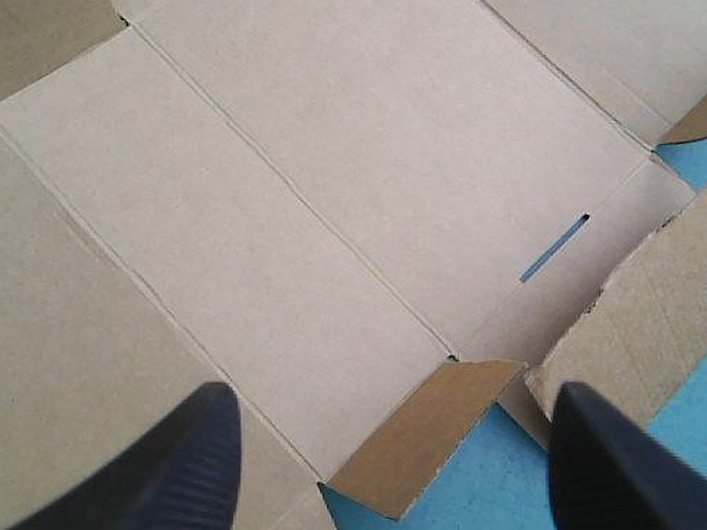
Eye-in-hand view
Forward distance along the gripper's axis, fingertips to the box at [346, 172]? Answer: That'd be 30.9 cm.
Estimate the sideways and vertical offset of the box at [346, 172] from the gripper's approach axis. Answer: Move the gripper 2.5 cm left and 3.5 cm down.
